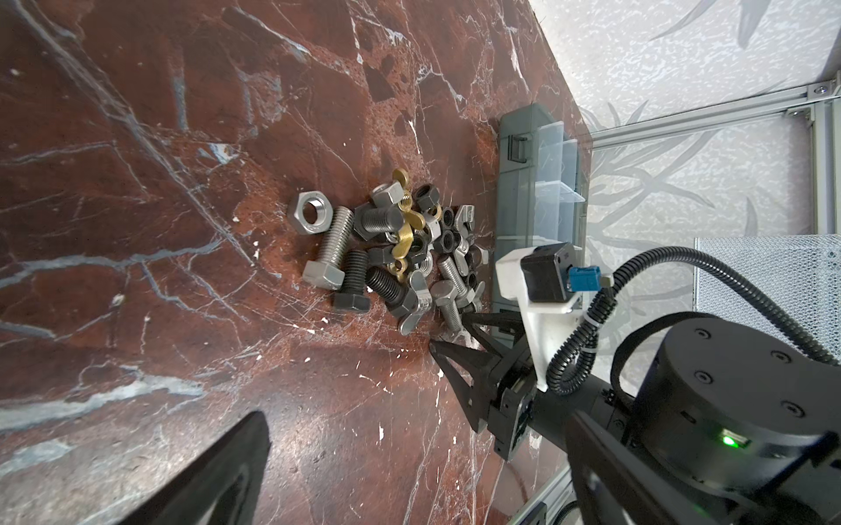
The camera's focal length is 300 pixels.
Is the large silver hex nut at column 308, row 197 on the left or right of the gripper as seen in the photo?
left

For alignment with the grey organizer box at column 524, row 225, is a rightward move of the end effector required?
Yep

My hand camera: how far up or down to the large silver hex nut at column 308, row 197 from my aim? Give it in mm. A rough figure will do.
up: 40

How far does the hand have to reach forward to get level with the grey organizer box? Give it in mm. A rough figure will do.
263

What is the remaining forward travel for the fingers to reach the large silver hex nut at column 308, row 197? Give it in mm. A rough figure will do.
111

